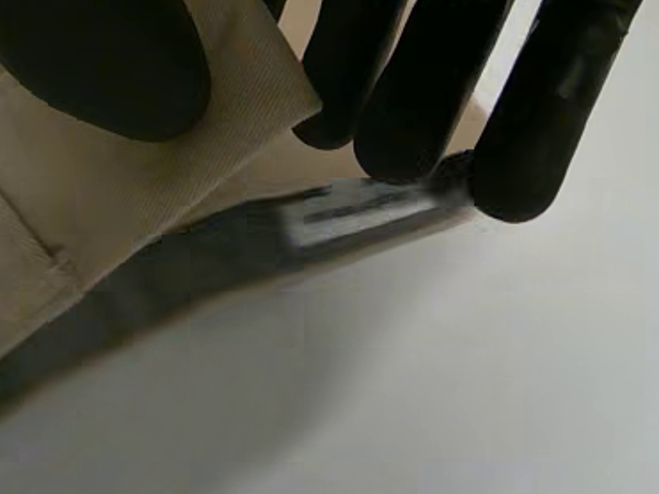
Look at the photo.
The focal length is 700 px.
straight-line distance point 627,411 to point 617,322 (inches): 1.9
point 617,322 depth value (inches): 14.7
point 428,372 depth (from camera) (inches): 12.3
